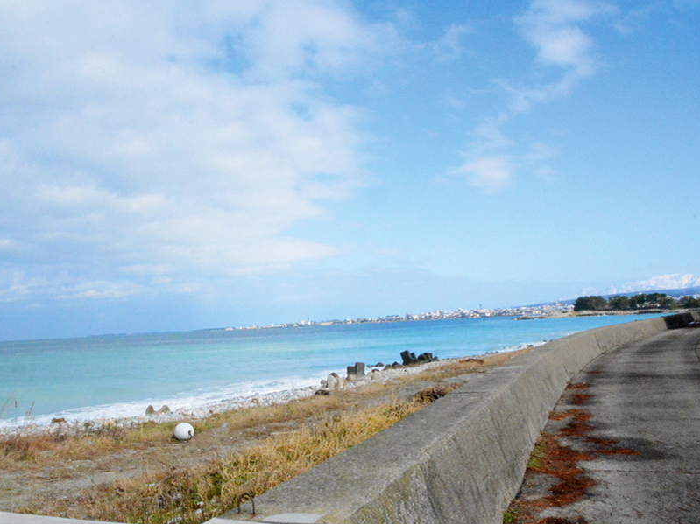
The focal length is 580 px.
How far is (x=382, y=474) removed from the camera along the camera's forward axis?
336cm

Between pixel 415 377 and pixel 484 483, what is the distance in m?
19.1

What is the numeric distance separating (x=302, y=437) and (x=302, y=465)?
1339 mm

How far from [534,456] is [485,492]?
2360 millimetres

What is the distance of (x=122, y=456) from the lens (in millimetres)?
11466

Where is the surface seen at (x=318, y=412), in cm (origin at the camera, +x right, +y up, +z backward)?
(-87, -411, -1571)

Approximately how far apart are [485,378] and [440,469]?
4080 mm

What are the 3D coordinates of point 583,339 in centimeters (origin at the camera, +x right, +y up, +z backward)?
(719, -244, -1843)

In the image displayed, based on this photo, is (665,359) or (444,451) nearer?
(444,451)

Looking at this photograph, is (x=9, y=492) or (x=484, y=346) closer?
(x=9, y=492)

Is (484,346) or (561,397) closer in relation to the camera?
(561,397)

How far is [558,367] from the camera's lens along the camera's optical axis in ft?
39.6

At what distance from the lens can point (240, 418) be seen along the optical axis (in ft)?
53.0

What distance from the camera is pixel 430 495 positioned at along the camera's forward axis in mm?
3550

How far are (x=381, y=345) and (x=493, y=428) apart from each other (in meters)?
74.0

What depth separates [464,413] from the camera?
5.05m

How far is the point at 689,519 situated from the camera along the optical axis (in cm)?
455

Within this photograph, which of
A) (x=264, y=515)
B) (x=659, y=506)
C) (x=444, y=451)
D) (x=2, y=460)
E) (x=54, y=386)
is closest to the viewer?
(x=264, y=515)

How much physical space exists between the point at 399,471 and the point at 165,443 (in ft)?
36.2

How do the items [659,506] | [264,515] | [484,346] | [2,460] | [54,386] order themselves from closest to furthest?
[264,515], [659,506], [2,460], [54,386], [484,346]

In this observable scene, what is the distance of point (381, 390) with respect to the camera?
19920 millimetres

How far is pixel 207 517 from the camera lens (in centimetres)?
456

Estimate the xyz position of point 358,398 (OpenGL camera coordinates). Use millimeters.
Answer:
(265, -4381, -18527)
